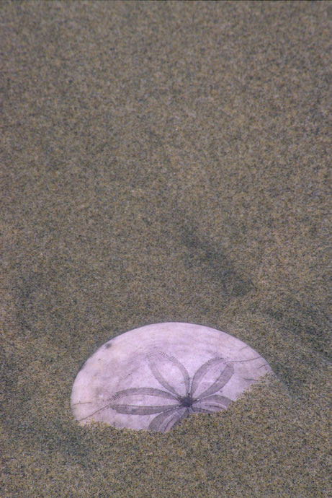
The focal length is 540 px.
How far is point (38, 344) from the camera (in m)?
0.209
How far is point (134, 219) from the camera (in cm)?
23.2
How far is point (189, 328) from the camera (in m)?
0.214
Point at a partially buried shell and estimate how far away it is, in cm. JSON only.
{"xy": [163, 376], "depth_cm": 20.2}
